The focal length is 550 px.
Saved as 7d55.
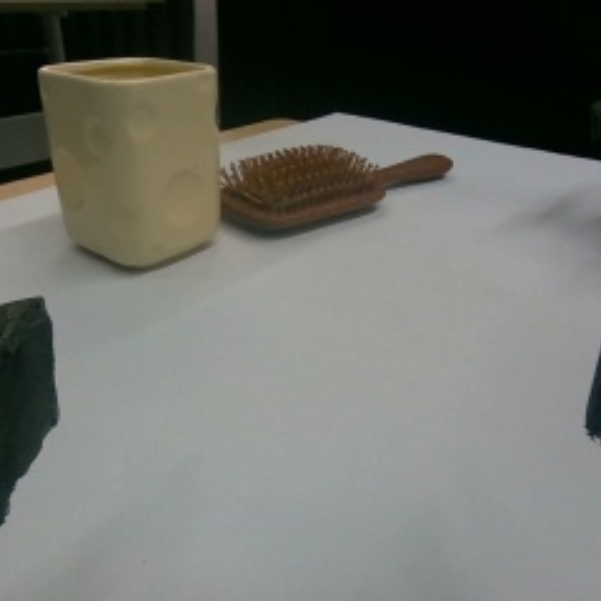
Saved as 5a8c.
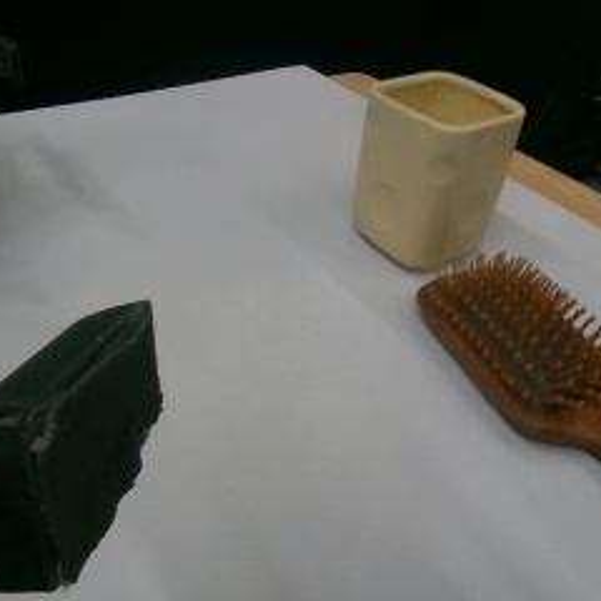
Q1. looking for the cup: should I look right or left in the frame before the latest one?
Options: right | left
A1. left

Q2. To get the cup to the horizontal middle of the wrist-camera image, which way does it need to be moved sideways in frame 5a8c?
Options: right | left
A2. left

